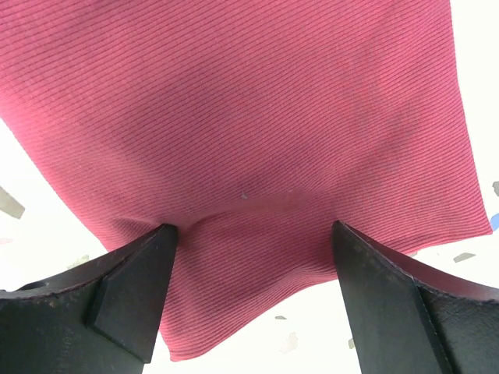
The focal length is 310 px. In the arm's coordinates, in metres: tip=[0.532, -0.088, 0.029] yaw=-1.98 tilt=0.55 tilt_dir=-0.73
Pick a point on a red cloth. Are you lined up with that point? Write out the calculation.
Red cloth: at (250, 124)
Going straight down, the gripper lands at: (252, 228)
Error right in the picture: about -0.001 m
Error up in the picture: about 0.051 m
Picture right, in the arm's axes = (cos(yaw), sin(yaw)) = (cos(-1.98), sin(-1.98)) = (-0.398, -0.917)
Picture up, in the arm's axes = (-sin(yaw), cos(yaw)) = (0.917, -0.398)
Move = error right * picture right + error up * picture up = -0.001 * (-0.398, -0.917) + 0.051 * (0.917, -0.398) = (0.047, -0.019) m
New position = tip + move = (0.532, -0.088) + (0.047, -0.019) = (0.579, -0.107) m
Length of the move = sqrt(0.047^2 + (-0.019)^2) = 0.051 m
Lined up (within 0.02 m)? 0.051 >= 0.02, so no
